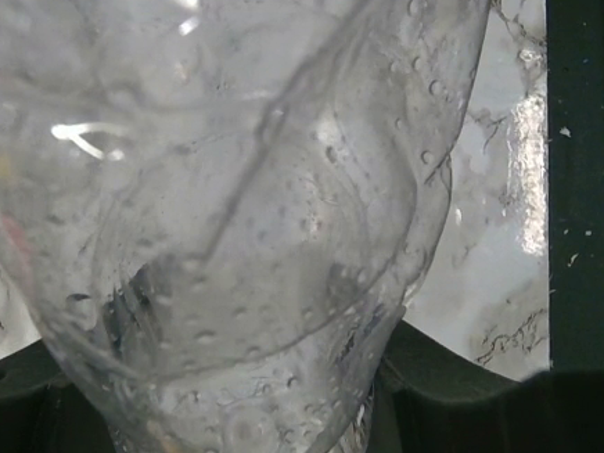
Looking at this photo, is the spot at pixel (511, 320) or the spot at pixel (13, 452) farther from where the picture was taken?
the spot at pixel (511, 320)
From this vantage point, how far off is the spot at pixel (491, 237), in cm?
26.5 cm
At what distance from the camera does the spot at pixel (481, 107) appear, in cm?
27.9 cm
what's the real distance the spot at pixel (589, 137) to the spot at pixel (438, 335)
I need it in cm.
12.4 cm
